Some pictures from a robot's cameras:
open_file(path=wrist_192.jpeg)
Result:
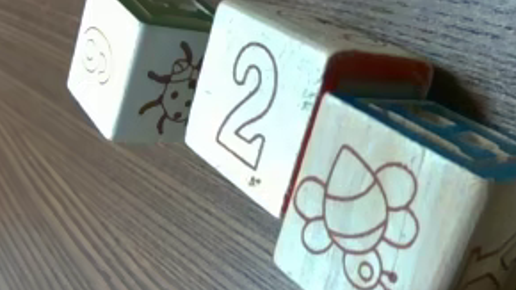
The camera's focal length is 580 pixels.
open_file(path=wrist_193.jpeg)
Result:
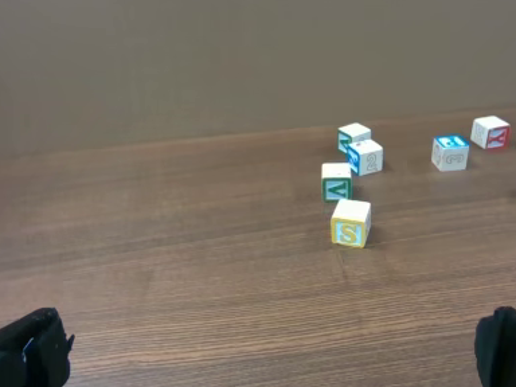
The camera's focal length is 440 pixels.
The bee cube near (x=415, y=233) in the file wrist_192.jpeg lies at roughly seven centimetres from the camera.
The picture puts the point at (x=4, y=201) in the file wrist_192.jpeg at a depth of twenty-nine centimetres.
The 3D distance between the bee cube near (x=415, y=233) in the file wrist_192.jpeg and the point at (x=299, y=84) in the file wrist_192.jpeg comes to three centimetres.
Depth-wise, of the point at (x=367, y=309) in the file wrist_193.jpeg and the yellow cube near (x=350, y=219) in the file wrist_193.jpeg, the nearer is the point at (x=367, y=309) in the file wrist_193.jpeg.
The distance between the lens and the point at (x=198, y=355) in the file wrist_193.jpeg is thirty centimetres.
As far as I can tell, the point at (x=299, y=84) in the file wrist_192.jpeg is nine centimetres from the camera.
